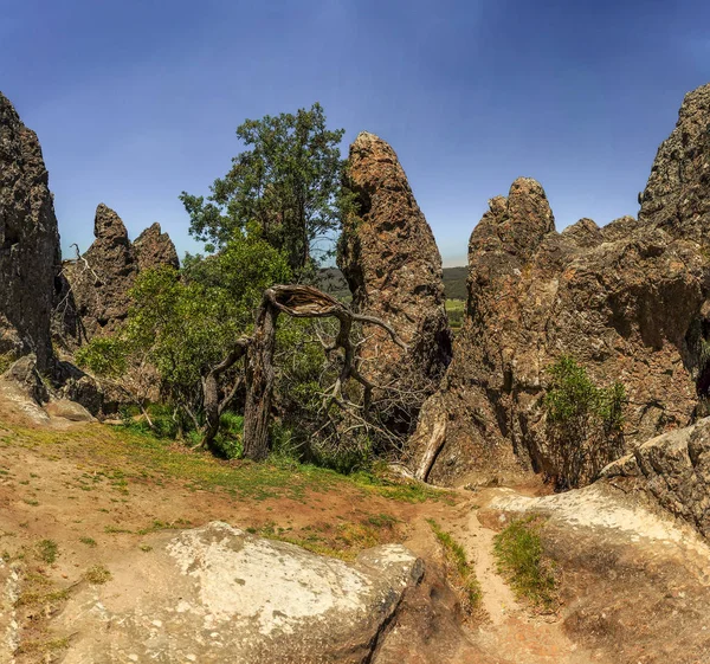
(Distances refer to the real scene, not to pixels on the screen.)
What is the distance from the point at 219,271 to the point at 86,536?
1949 centimetres

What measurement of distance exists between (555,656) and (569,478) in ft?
27.5

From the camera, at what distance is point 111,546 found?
8.51 meters

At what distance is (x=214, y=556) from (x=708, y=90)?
5125 centimetres

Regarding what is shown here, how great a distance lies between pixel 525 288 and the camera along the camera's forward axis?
21000mm

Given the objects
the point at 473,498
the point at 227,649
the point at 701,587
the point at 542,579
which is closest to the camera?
the point at 227,649

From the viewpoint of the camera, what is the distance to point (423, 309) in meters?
26.6

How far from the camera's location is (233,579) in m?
8.02

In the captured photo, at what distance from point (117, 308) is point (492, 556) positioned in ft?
94.1

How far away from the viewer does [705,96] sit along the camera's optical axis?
4312cm

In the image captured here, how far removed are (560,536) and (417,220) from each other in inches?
804

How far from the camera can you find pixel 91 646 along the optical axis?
20.9ft

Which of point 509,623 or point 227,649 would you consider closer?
point 227,649

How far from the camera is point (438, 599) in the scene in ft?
30.6

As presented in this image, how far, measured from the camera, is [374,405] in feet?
77.8

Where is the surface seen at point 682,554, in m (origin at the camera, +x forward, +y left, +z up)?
(9.16, -5.45, -3.71)

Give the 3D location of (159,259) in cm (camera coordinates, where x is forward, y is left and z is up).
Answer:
(3591, 1279, 472)

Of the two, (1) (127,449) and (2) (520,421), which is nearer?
(1) (127,449)

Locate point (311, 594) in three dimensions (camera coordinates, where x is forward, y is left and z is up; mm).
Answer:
(8164, 642, -3902)

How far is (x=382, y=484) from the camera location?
57.3 feet

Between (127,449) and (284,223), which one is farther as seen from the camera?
(284,223)

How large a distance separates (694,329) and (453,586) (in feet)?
40.9

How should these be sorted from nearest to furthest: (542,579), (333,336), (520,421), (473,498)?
(542,579)
(473,498)
(520,421)
(333,336)
